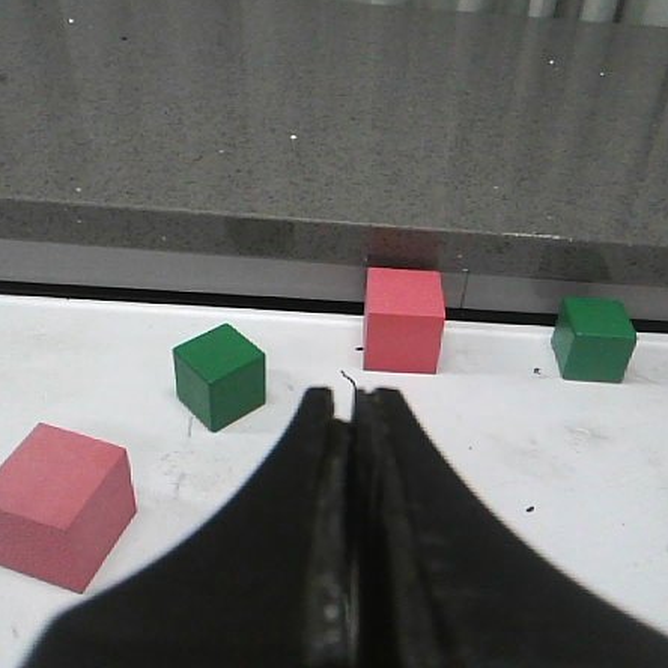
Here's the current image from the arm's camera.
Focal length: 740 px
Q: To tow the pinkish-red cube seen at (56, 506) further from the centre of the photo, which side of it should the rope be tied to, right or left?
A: left
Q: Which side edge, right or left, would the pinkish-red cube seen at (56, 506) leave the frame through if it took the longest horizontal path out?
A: right
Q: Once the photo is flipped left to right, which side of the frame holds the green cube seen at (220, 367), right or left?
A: right
